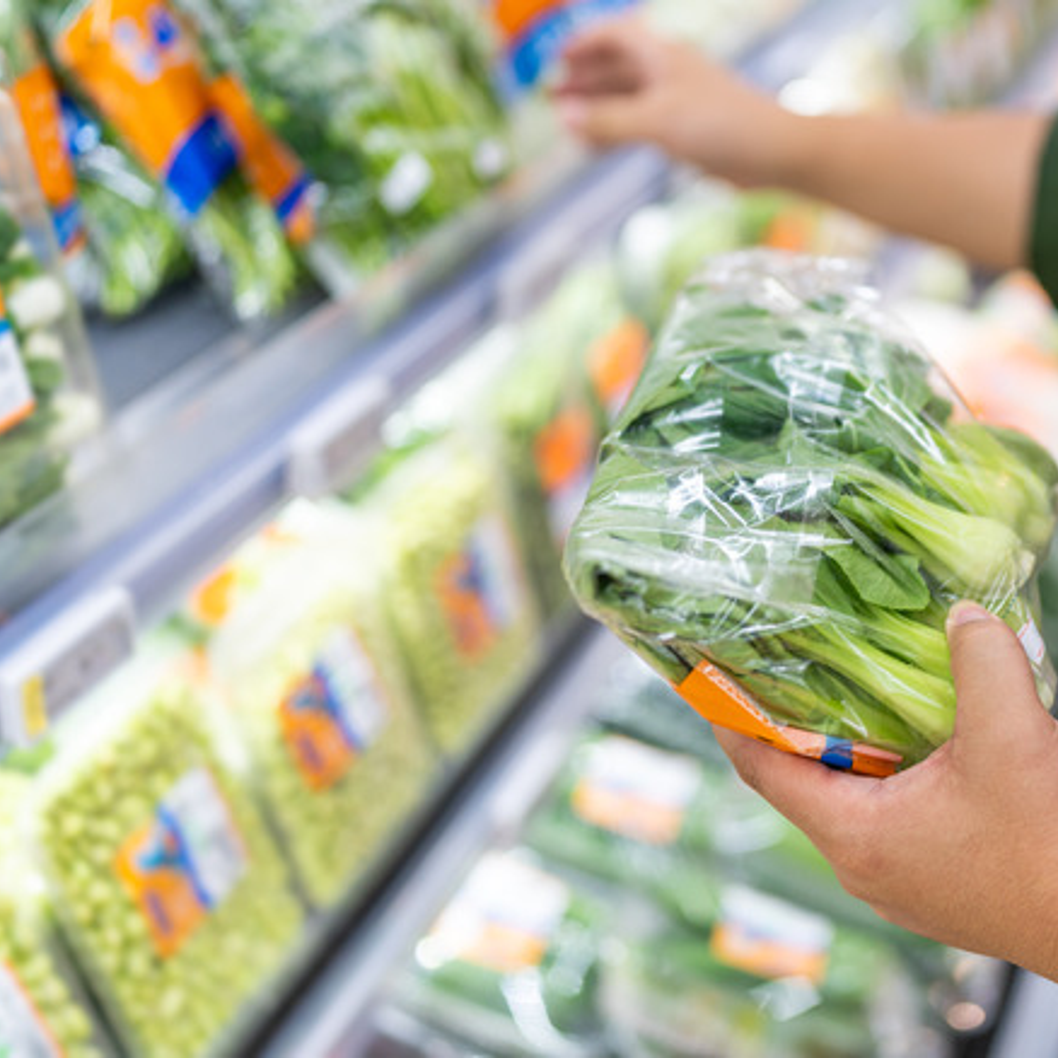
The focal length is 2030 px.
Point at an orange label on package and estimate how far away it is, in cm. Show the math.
Pixel: (774, 733)
Edge pixels: (677, 684), (892, 774)
Size in the image = √((892 − 677)² + (774 − 684)²) = 233 px
True size ≈ 8.4 cm
Distance from the camera = focal length × true size ÷ size in the image = 2030 × 8.4 ÷ 233 = 73.2 cm
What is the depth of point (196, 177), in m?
1.052
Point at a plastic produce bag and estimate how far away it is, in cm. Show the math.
Pixel: (807, 518)
Edge pixels: (696, 281), (919, 759)
Size in the image = √((919 − 696)² + (759 − 281)²) = 527 px
True size ≈ 19.2 cm
Distance from the camera = focal length × true size ÷ size in the image = 2030 × 19.2 ÷ 527 = 74.0 cm
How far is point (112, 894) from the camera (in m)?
0.936
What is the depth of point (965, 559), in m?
0.747
